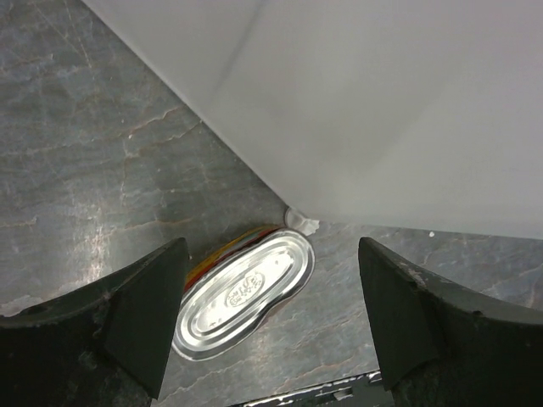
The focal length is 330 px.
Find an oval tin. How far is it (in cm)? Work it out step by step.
Pixel: (225, 305)
Opposite edges: (209, 259), (262, 319)
Apparent size = sqrt((262 - 209)^2 + (319 - 259)^2) = 80 px
Actual size ≈ 6.9 cm
Depth = focal length * actual size / apparent size = 330 * 6.9 / 80 = 28.5 cm
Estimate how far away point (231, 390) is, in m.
0.32
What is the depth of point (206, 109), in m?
0.27
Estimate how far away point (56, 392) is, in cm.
6.5
